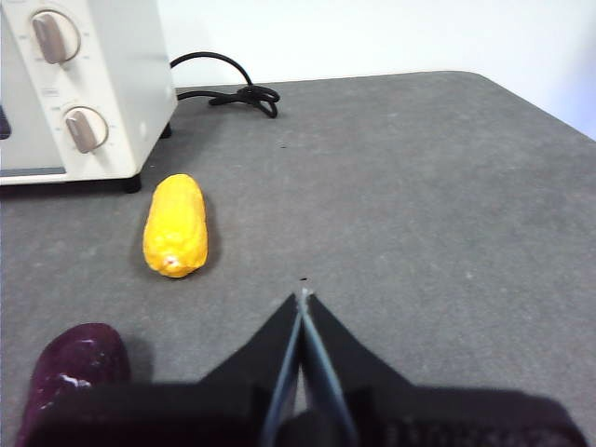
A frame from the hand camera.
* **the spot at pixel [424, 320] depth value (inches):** 11.0
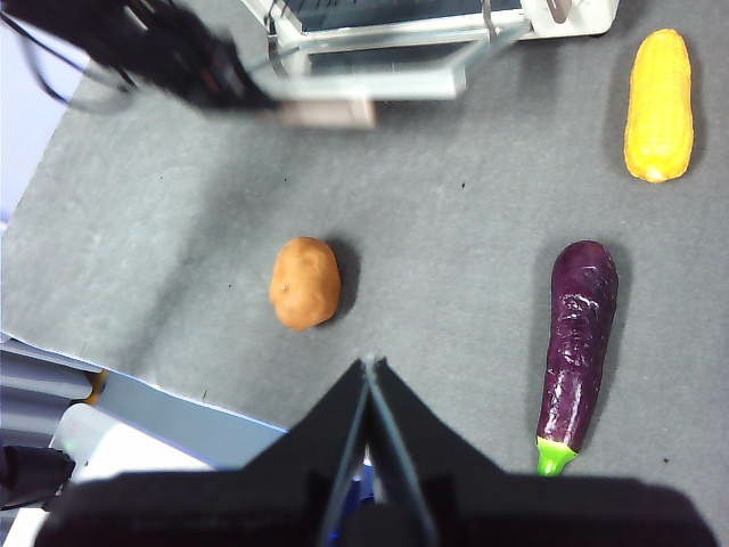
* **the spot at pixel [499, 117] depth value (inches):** 19.0
